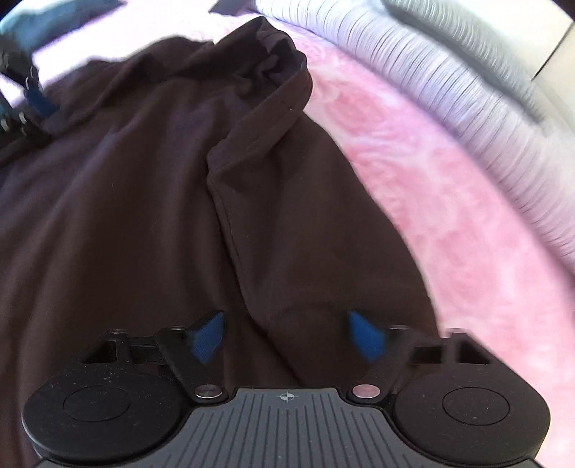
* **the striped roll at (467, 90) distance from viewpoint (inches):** 10.0
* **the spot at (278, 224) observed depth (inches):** 5.8
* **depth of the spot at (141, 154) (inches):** 6.6
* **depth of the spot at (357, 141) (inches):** 9.3
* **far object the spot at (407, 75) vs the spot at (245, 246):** spot at (407, 75)
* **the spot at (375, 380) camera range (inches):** 2.4
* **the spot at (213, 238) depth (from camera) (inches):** 6.1
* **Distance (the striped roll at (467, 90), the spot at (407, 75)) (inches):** 3.6
